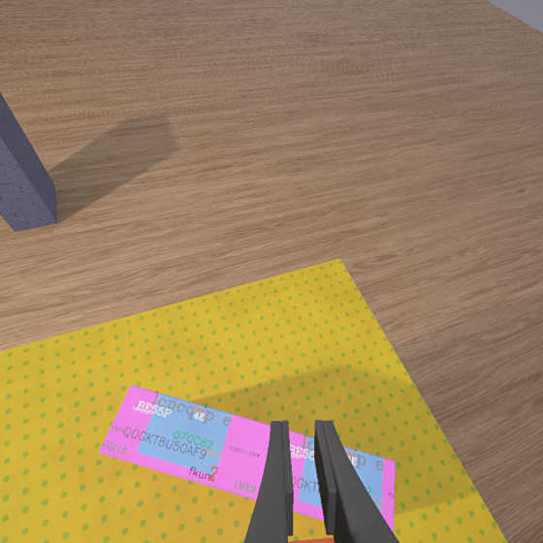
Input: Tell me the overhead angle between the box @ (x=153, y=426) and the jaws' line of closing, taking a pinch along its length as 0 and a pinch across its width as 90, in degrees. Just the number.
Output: 15
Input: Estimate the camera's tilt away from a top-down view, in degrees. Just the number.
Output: 34
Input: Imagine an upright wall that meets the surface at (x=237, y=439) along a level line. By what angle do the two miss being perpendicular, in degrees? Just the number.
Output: 0
